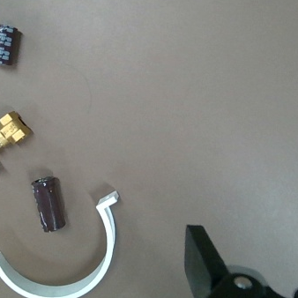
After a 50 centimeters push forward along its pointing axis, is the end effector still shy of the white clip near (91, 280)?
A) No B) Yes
A

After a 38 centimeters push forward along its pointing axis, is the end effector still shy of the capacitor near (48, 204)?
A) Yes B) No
B

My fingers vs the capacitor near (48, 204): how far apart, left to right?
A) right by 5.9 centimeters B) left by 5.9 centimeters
B

